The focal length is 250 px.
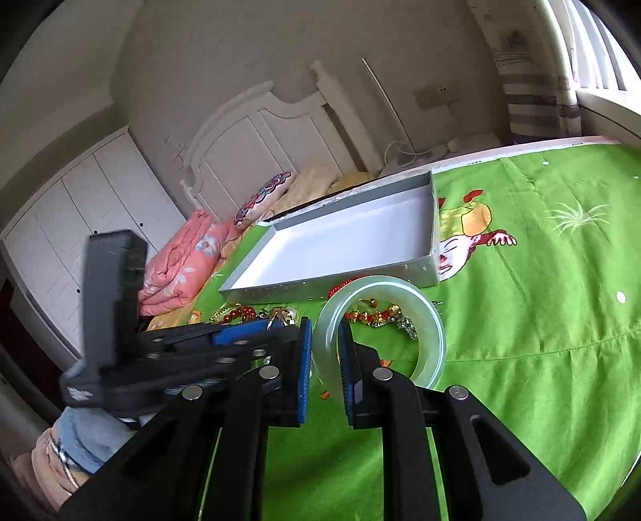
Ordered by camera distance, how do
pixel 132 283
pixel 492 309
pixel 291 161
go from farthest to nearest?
pixel 291 161, pixel 492 309, pixel 132 283

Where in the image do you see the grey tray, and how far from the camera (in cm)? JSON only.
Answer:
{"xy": [329, 284], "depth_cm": 22.7}

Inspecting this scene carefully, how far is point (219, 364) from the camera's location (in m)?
0.121

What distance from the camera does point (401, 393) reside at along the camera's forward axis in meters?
0.063

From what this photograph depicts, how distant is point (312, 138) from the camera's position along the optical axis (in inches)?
42.09

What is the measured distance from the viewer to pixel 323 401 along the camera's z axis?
0.156 metres

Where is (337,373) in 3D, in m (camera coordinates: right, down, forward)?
(0.006, 0.049, 0.104)

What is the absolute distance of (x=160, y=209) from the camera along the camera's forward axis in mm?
1933

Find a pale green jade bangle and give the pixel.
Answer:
(425, 320)

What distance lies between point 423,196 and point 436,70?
2.644 ft

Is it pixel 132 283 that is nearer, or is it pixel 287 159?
pixel 132 283

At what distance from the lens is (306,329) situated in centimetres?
10.6

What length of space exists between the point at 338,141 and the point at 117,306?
1.119 metres

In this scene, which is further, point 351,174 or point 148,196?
point 148,196

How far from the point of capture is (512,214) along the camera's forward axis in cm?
18.5

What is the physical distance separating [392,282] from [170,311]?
1.292m

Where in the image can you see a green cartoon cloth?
[541, 320]

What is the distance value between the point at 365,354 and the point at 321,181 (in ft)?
3.483

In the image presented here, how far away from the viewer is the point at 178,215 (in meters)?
2.075

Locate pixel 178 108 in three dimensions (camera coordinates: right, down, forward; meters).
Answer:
(-1.007, -1.092, 1.246)
